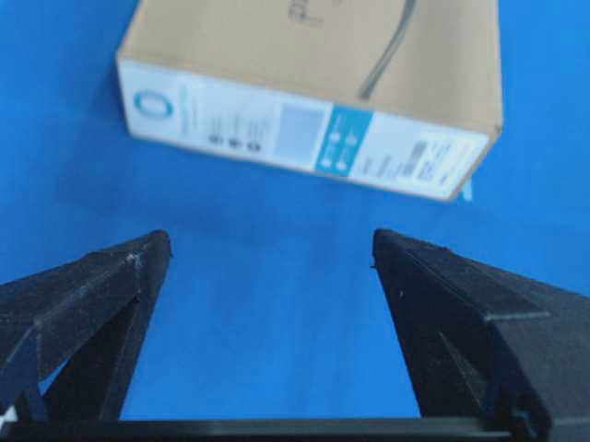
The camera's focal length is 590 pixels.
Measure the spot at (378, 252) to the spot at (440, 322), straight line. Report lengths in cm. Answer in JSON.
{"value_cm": 4.6}
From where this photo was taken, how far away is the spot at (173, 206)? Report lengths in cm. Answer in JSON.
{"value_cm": 34.0}
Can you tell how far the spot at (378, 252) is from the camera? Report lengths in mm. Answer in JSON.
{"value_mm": 158}
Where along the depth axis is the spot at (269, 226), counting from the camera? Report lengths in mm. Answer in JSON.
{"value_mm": 342}
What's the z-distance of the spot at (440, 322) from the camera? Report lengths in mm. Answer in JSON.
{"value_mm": 114}
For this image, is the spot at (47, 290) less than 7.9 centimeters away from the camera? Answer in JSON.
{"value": false}
